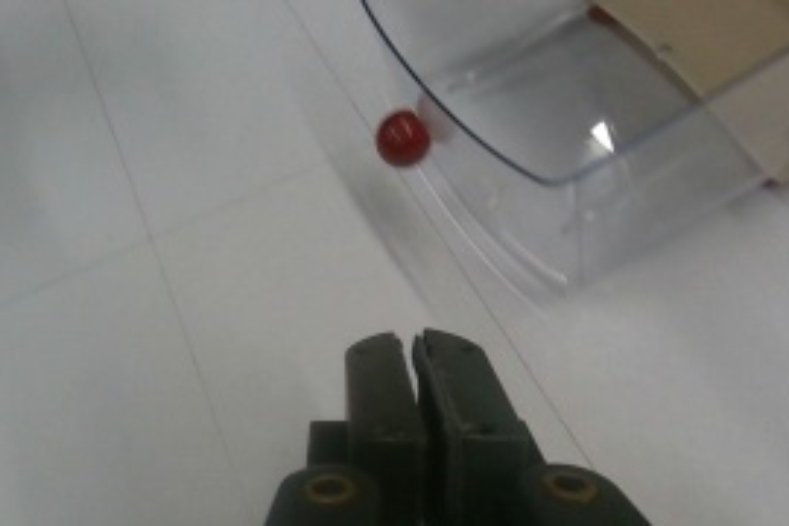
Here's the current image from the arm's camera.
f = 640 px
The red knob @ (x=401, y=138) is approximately 1.5 cm in width.
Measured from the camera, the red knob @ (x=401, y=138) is 18.6 cm away.
